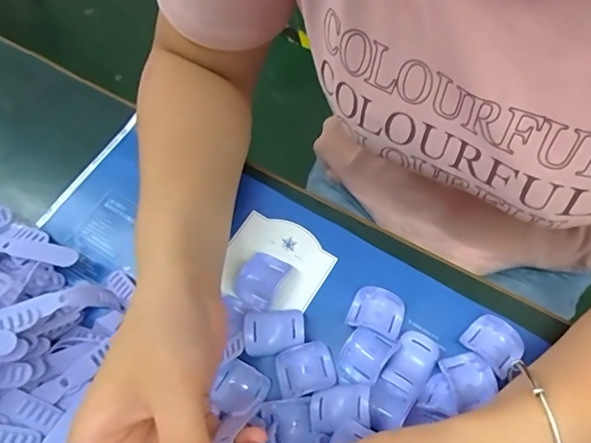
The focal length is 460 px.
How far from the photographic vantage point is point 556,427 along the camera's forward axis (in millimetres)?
213

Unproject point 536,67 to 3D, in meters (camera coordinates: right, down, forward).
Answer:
(0.113, -0.073, 0.199)

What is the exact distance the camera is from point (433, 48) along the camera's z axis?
0.22m

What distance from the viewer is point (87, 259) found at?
1.246 feet

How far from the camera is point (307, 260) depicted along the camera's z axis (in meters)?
0.35

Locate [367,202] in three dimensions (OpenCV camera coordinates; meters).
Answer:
(0.072, -0.019, 0.441)

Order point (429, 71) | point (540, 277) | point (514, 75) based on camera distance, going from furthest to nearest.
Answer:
point (540, 277)
point (429, 71)
point (514, 75)

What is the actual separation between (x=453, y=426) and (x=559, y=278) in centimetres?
27.7

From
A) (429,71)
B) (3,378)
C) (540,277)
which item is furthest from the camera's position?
(540,277)

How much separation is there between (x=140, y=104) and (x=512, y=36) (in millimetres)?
265

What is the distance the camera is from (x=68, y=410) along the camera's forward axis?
0.32 meters

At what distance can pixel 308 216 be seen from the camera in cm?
36.1

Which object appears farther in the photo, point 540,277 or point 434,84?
point 540,277

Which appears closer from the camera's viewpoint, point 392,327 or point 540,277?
point 392,327

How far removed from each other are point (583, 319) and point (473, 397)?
0.09m

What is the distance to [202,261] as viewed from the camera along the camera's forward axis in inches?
11.02

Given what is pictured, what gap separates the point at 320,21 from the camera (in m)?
0.26

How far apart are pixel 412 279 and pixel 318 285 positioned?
69 mm

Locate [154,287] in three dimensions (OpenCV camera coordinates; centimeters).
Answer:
(-7.1, 3.4, 25.8)

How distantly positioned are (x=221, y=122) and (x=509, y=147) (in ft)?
0.69

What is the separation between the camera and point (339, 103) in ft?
0.95

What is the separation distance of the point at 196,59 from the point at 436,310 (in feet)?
0.85

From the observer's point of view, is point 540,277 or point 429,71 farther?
point 540,277
